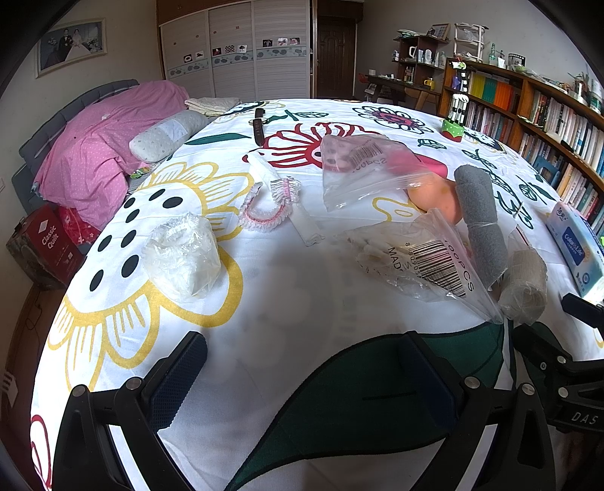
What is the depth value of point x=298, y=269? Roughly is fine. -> 14 centimeters
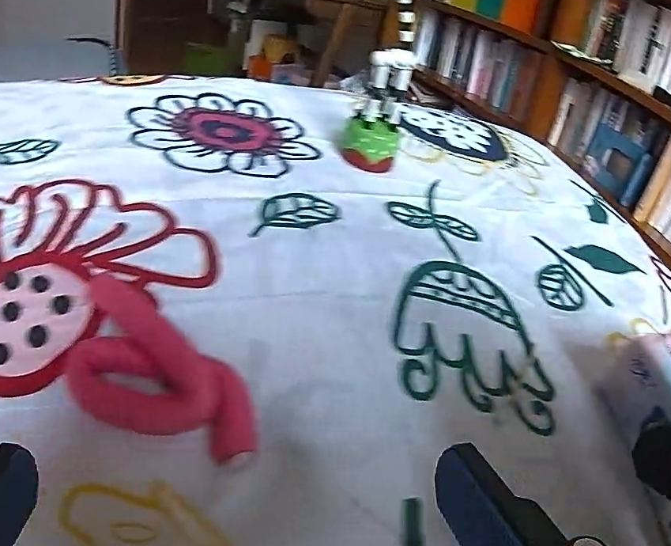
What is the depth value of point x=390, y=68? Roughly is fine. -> 34 centimeters
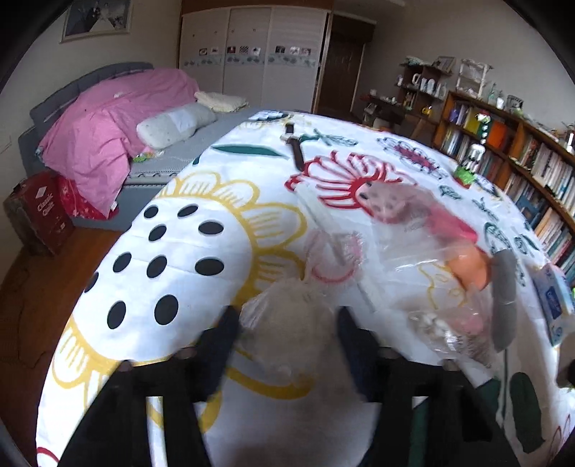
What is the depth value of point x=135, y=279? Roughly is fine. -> 13 centimeters
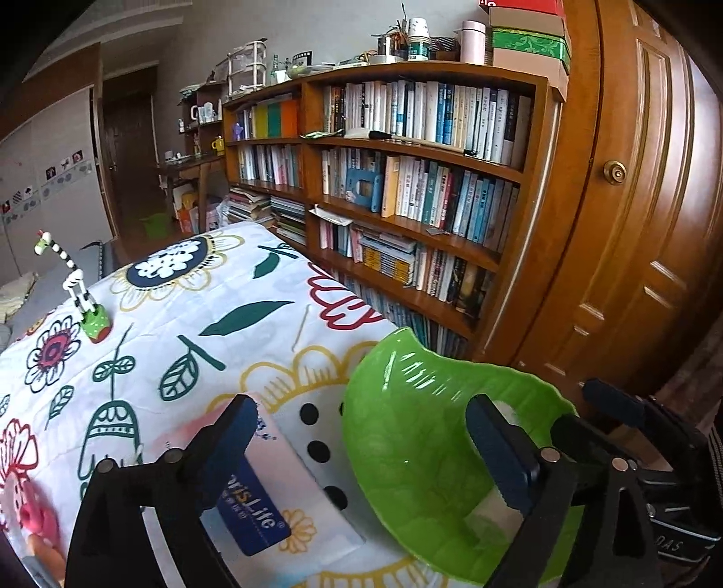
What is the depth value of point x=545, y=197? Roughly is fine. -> 65 centimeters
